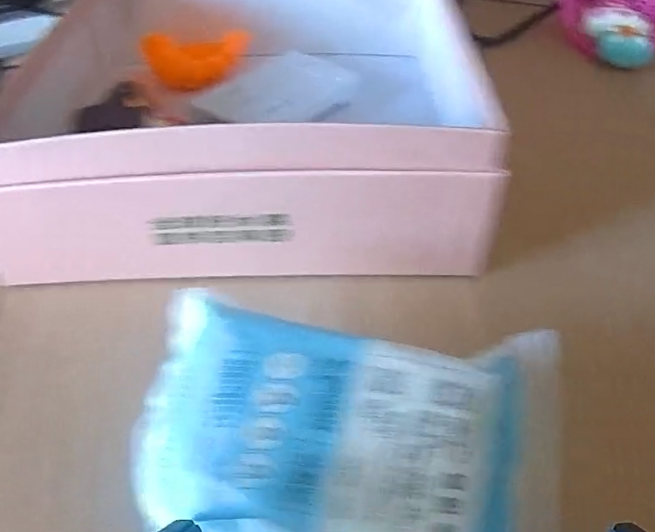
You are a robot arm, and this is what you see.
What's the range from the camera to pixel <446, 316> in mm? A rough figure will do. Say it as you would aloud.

two hundred forty-two millimetres

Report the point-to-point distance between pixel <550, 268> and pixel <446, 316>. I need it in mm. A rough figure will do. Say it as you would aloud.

fifty-seven millimetres

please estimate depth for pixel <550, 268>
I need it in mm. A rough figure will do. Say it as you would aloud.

two hundred sixty-four millimetres

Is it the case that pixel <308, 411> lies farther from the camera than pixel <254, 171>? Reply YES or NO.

NO

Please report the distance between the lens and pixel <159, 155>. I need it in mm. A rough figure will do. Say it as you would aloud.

two hundred fourteen millimetres

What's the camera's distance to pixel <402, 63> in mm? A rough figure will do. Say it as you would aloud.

three hundred eighty millimetres

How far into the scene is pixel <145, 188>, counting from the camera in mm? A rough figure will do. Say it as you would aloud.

two hundred twenty-one millimetres

